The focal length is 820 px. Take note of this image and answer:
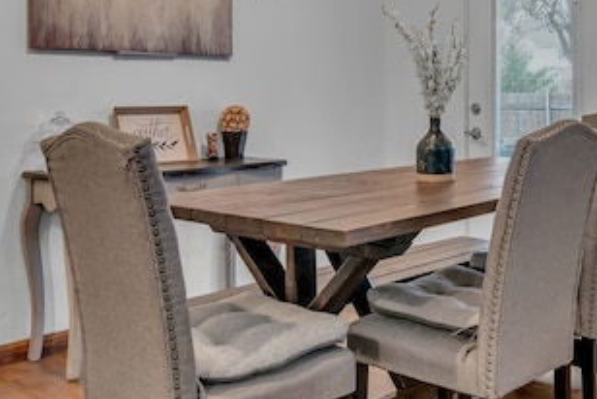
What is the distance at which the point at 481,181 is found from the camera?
9.05 feet

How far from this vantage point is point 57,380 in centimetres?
339

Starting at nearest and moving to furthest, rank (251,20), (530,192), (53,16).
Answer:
(530,192)
(53,16)
(251,20)

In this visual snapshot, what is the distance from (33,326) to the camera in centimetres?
360

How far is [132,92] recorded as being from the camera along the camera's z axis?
153 inches

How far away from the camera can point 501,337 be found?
1.93 m

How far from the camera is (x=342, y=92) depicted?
4.78 m

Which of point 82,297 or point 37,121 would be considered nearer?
point 82,297

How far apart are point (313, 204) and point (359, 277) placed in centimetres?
25

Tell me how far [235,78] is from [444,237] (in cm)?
165

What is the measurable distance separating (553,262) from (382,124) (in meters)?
3.06

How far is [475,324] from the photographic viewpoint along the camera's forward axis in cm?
203

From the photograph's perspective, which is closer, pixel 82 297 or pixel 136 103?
pixel 82 297

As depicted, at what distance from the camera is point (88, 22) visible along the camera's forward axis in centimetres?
370

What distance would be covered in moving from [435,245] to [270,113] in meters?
1.16

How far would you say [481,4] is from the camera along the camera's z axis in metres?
4.47

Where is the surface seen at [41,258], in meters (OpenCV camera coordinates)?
(-1.06, 0.25, 3.65)

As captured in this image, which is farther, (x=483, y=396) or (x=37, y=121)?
(x=37, y=121)

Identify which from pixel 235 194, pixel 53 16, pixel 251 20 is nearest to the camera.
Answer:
pixel 235 194

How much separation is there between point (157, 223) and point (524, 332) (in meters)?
0.94

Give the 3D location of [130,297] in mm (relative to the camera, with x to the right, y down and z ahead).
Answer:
(-336, 200, 1753)

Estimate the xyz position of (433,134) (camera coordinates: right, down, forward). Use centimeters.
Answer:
(46, -22, 274)

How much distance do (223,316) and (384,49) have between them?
3.22m
